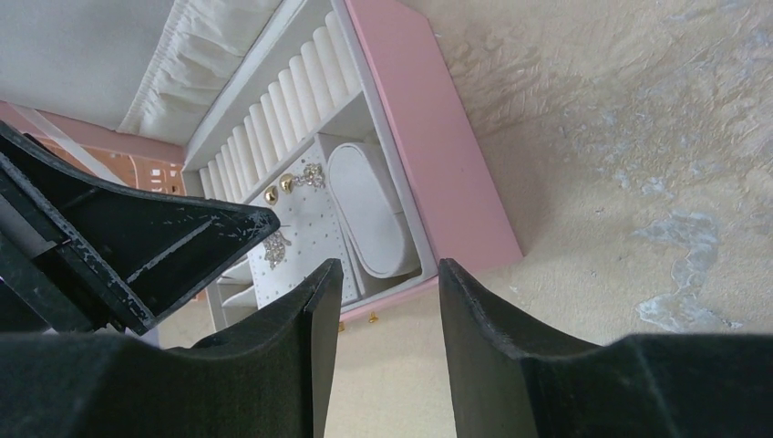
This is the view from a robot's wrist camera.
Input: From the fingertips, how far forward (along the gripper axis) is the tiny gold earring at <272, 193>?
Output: 98 mm
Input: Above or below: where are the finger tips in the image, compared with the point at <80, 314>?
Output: above
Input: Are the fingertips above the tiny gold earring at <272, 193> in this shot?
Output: no
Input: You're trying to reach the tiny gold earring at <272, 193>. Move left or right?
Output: left
